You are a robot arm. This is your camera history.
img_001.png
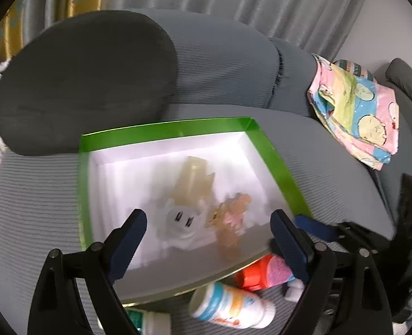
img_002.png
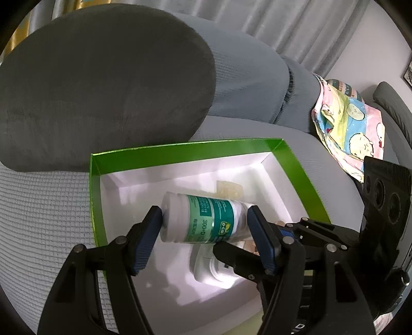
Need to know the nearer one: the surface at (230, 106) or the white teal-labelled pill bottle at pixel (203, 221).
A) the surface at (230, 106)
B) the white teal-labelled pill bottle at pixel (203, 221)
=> B
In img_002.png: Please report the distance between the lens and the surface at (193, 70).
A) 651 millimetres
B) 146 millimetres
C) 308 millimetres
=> B
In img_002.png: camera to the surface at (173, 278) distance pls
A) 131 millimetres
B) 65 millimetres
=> A
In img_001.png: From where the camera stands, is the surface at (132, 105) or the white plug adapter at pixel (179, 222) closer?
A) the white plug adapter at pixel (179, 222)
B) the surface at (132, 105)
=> A
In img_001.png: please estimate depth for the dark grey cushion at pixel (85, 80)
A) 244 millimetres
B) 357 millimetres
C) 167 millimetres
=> C
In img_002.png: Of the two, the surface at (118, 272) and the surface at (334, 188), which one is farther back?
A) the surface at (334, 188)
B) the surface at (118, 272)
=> A
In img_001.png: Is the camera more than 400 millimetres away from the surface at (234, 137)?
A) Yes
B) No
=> B
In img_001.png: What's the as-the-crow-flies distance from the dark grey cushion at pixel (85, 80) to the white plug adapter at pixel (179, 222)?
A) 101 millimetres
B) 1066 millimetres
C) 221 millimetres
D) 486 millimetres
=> C
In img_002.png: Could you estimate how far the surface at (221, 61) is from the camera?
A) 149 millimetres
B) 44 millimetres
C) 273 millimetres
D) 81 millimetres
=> C
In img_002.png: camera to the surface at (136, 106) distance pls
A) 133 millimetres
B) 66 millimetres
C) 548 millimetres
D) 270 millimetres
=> A
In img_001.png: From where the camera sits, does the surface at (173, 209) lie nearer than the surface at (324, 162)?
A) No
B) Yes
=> B
